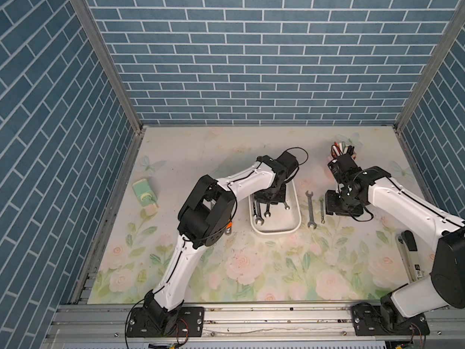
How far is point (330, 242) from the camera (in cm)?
90.1
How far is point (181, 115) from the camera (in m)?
1.226
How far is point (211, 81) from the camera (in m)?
1.090
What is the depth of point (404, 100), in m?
1.179
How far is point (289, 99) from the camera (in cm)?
115.4
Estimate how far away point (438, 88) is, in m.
1.021
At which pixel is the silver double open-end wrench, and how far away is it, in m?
(311, 223), 0.933 m
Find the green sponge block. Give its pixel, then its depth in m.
(144, 193), 0.934 m
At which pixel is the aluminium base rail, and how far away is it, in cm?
(276, 323), 76.1 cm
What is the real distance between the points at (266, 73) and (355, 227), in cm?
64.1
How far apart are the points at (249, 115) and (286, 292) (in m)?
0.718
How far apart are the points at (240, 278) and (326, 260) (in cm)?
27.3
